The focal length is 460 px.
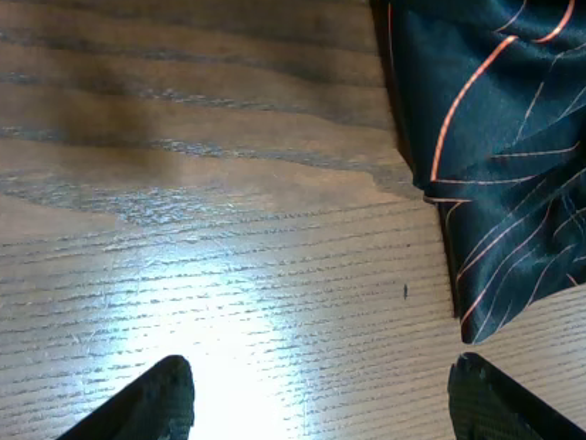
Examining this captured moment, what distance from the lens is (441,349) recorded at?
0.186 meters

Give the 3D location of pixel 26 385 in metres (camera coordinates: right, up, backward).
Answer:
(-0.080, -0.050, -0.143)

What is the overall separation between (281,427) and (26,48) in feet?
0.484

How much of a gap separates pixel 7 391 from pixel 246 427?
0.254ft

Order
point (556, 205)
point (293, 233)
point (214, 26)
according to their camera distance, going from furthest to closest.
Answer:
point (556, 205) > point (293, 233) > point (214, 26)

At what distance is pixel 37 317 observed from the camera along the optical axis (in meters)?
0.139

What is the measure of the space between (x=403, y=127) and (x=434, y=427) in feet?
0.437

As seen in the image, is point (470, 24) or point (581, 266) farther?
point (581, 266)

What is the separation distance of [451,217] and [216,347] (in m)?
0.096

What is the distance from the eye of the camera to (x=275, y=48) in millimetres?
135

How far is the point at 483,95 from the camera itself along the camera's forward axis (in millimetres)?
140

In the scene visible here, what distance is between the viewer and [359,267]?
16.4 centimetres

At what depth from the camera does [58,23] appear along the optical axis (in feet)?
0.389

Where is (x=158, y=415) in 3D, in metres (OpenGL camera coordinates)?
(-0.022, -0.032, -0.078)

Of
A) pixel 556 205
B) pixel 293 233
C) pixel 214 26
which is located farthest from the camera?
pixel 556 205

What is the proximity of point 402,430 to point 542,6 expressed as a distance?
16.8cm

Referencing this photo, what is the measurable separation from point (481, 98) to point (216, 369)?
125 mm

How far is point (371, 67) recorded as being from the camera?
0.144 m

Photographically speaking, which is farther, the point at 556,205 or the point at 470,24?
the point at 556,205

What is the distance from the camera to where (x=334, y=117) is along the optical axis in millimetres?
145

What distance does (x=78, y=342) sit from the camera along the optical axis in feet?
0.473

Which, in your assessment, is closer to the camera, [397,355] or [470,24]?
[470,24]

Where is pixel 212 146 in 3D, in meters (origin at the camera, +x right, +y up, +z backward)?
(-0.024, 0.022, -0.138)
